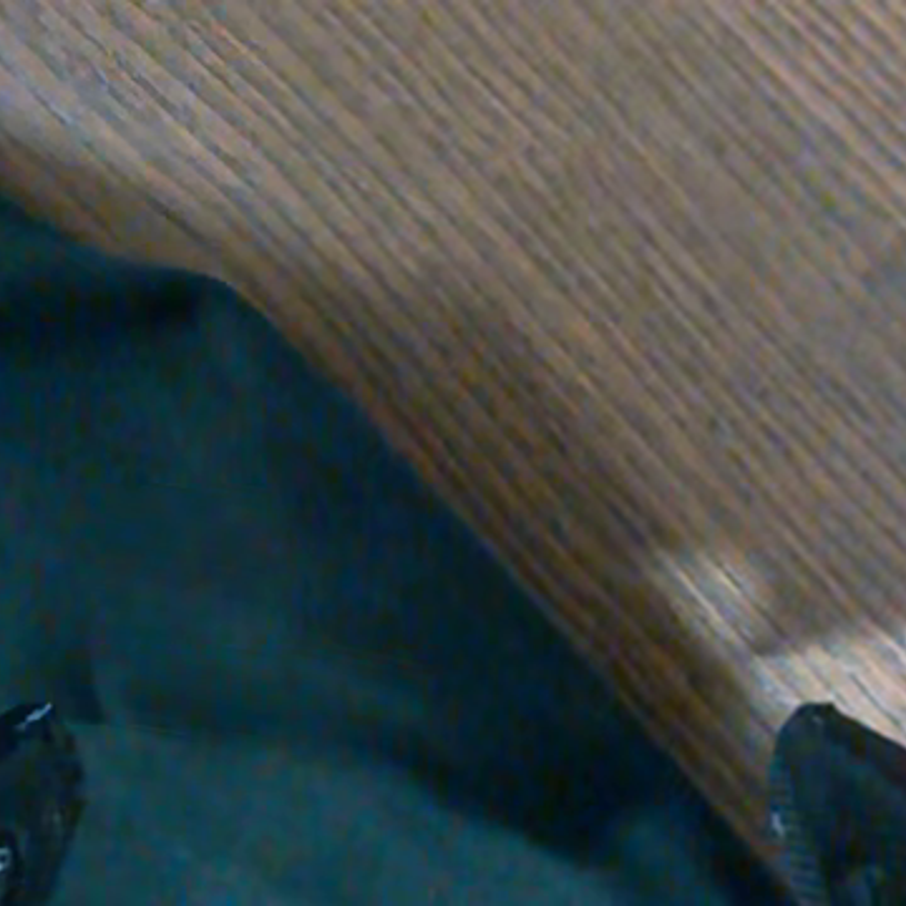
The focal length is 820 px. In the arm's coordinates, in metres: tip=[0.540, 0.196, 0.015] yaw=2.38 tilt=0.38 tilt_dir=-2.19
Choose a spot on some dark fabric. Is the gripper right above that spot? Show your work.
Dark fabric: at (6, 486)
Where the gripper would land: (427, 694)
Offset right in the picture ≈ -0.061 m
Offset up in the picture ≈ 0.028 m
Picture right, in the arm's axes = (cos(yaw), sin(yaw)) = (cos(2.38), sin(2.38)) = (-0.724, 0.690)
Picture up, in the arm's axes = (-sin(yaw), cos(yaw)) = (-0.690, -0.724)
Move = offset right × picture right + offset up × picture up = -0.061 × (-0.724, 0.690) + 0.028 × (-0.690, -0.724) = (0.025, -0.062) m
New position = tip + move = (0.540, 0.196) + (0.025, -0.062) = (0.565, 0.134) m
Length of the move = √(0.025² + (-0.062)²) = 0.067 m
Lined up (within 0.02 m)? 0.067 ≥ 0.02, so no
